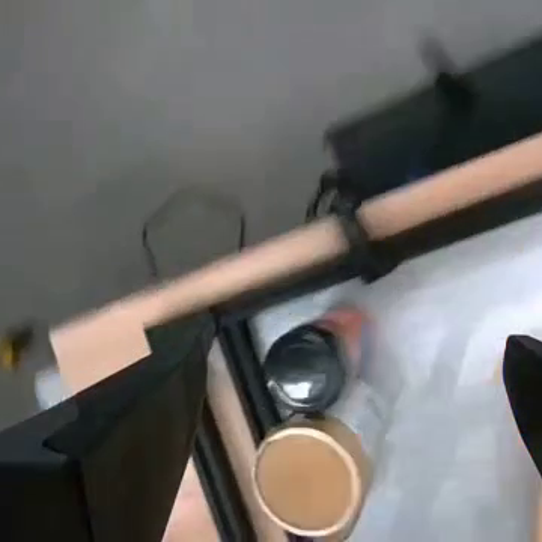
Q1. Distance of the dark-lidded jar at (303, 366) from the gripper fingertips?
A: 0.25 m
B: 0.41 m
C: 0.15 m
A1. C

Q2. Distance of the tan-topped jar at (307, 479) from the gripper fingertips?
A: 0.08 m
B: 0.04 m
C: 0.36 m
D: 0.17 m
A2. D

